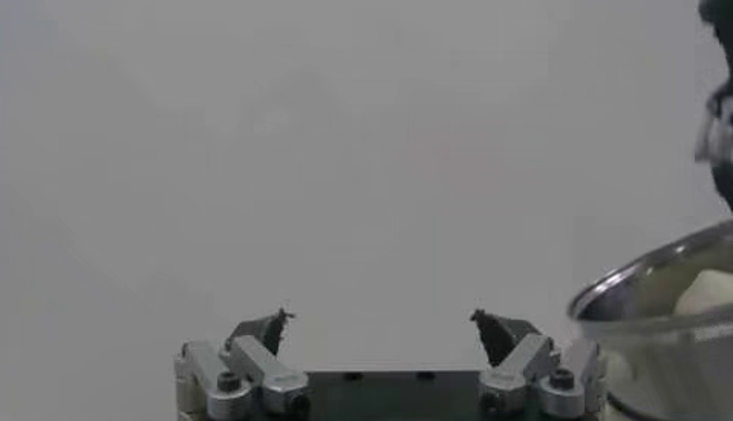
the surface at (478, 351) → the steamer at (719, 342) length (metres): 0.419
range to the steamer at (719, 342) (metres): 0.281
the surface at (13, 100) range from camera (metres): 0.679
